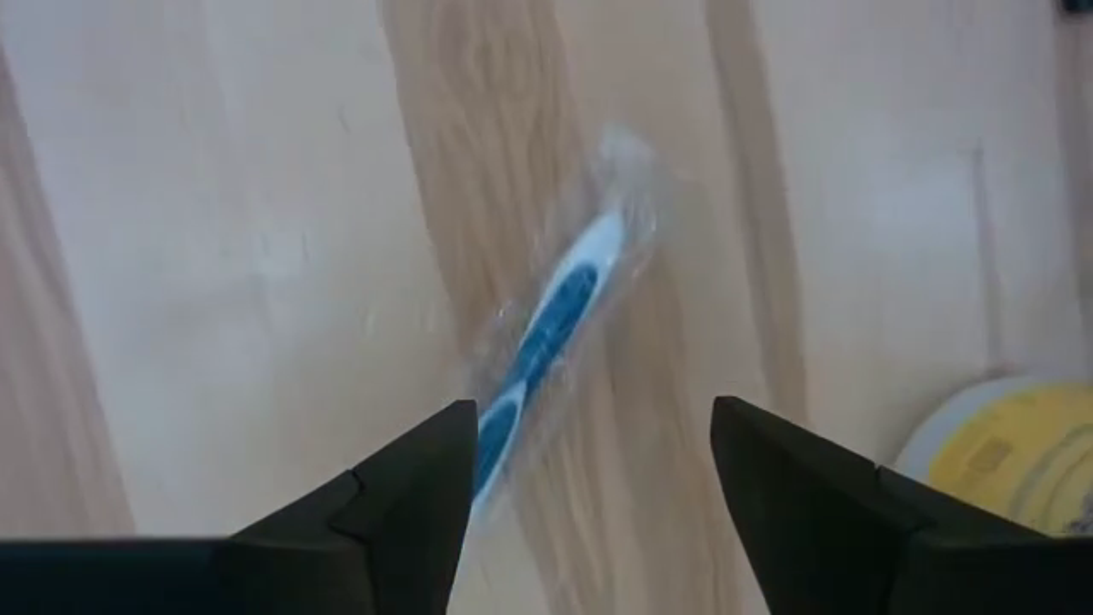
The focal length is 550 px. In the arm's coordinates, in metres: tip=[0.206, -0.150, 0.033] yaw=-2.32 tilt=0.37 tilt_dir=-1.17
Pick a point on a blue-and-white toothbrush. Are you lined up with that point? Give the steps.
Blue-and-white toothbrush: at (574, 287)
Spot straight below the gripper: (553, 372)
Offset right in the image: about 0.006 m
Offset up in the image: about 0.026 m
Image right, in the arm's axes = (cos(yaw), sin(yaw)) = (cos(-2.32), sin(-2.32)) = (-0.681, -0.732)
Image up, in the arm's axes = (-sin(yaw), cos(yaw)) = (0.732, -0.681)
Move = offset right * image right + offset up * image up = 0.006 * (-0.681, -0.732) + 0.026 * (0.732, -0.681) = (0.015, -0.022) m
Target = tip + move = (0.206, -0.150) + (0.015, -0.022) = (0.221, -0.172) m
Distance to move = sqrt(0.015^2 + (-0.022)^2) = 0.027 m
Lined up (within 0.02 m)? 0.027 >= 0.02, so no
